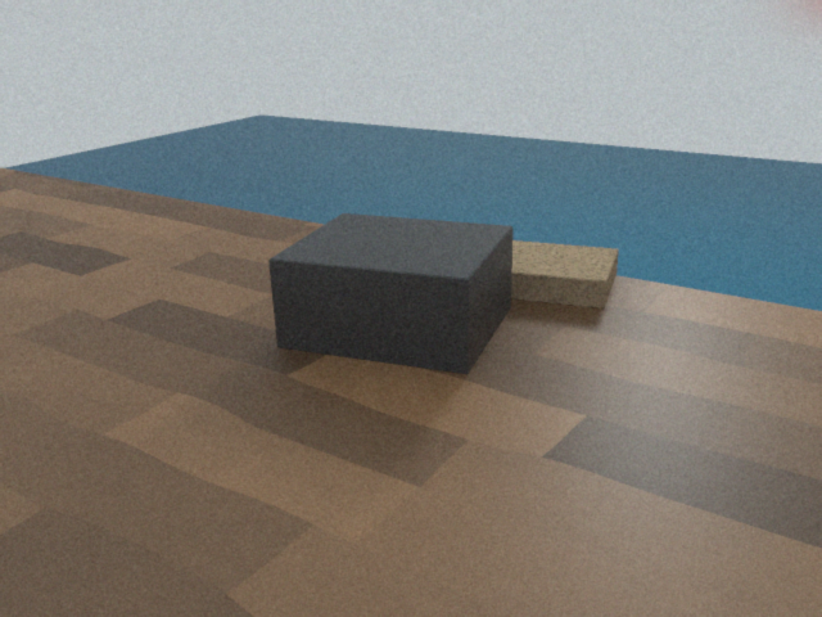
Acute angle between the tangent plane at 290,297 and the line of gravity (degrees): 0°
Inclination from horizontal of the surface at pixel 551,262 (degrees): 0°
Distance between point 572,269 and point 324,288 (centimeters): 18.2 cm
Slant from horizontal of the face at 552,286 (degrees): 90°
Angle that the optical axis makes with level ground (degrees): 22°
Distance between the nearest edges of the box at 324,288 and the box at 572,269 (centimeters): 1.5 cm
